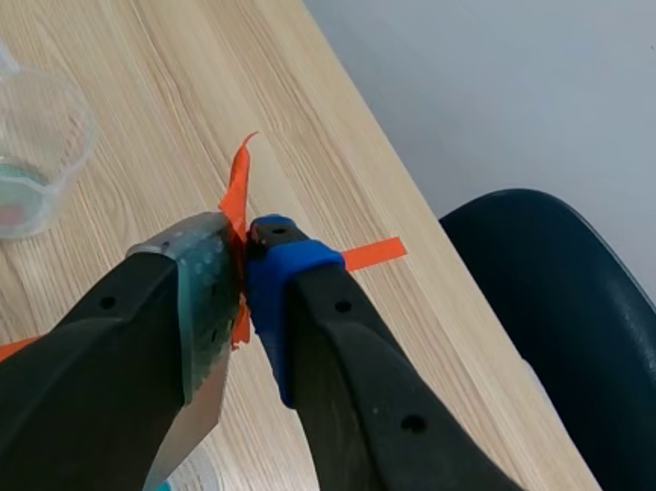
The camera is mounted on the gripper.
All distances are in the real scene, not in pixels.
distance the spot at pixel x=520, y=406 to the spot at pixel x=0, y=131	493 mm
the spot at pixel x=652, y=429 distance to camera	563 mm
farther target (the spot at pixel x=97, y=308, the spot at pixel x=534, y=99)	The spot at pixel x=534, y=99
the spot at pixel x=520, y=406 depth estimate	550 mm
camera depth of the spot at pixel x=124, y=44	536 mm
range to the spot at pixel x=0, y=131	424 mm
point-to-point distance the spot at pixel x=652, y=429–the spot at pixel x=534, y=99	684 mm
